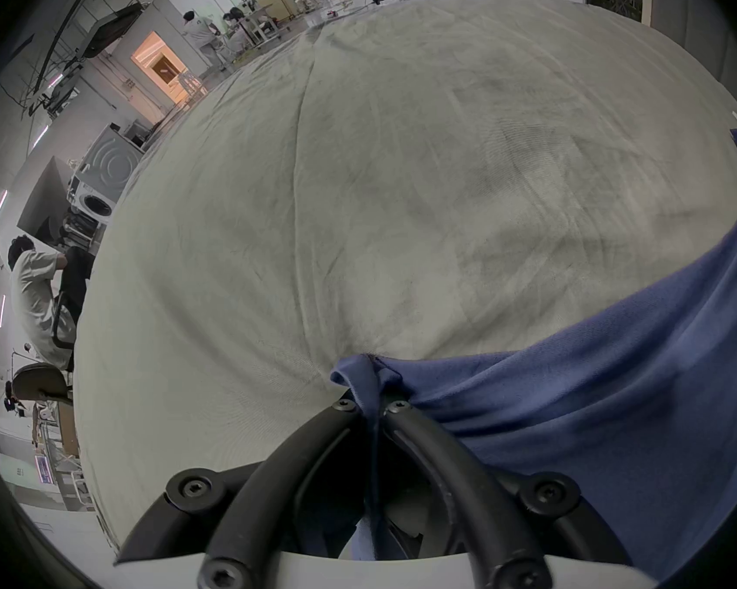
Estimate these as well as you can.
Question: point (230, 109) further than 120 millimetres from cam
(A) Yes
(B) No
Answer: A

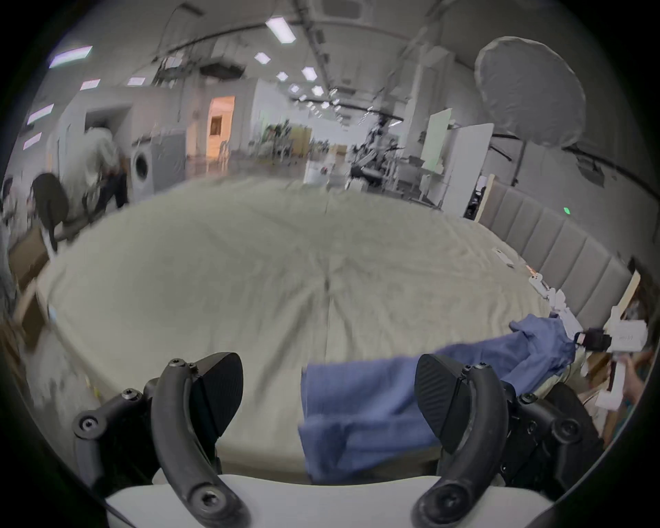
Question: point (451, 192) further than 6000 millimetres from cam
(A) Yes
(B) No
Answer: B

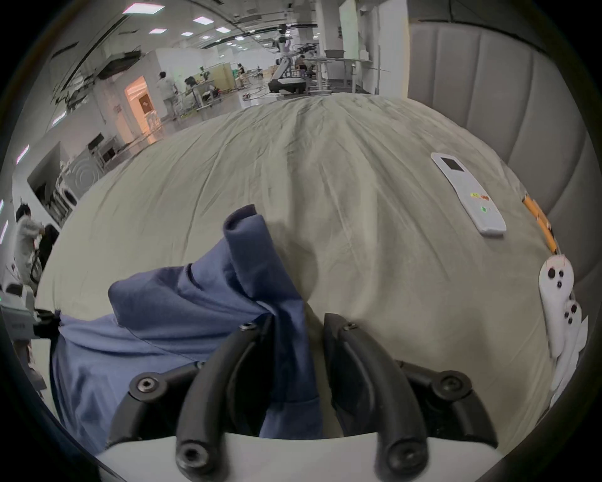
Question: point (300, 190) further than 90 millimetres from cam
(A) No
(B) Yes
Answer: B

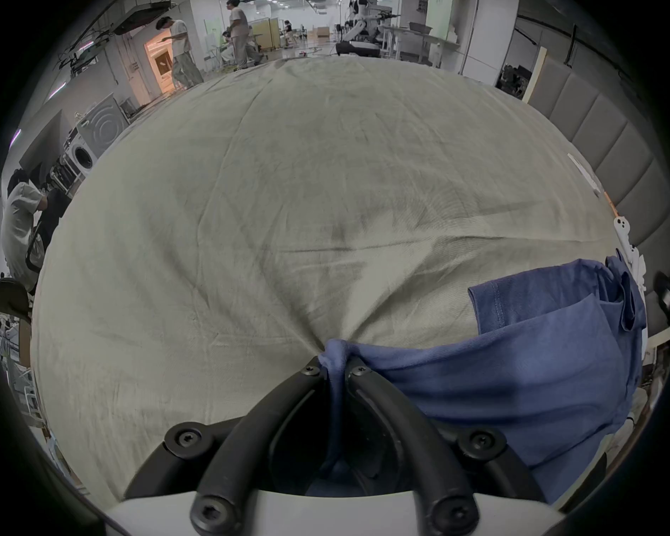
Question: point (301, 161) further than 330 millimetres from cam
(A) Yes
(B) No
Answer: B

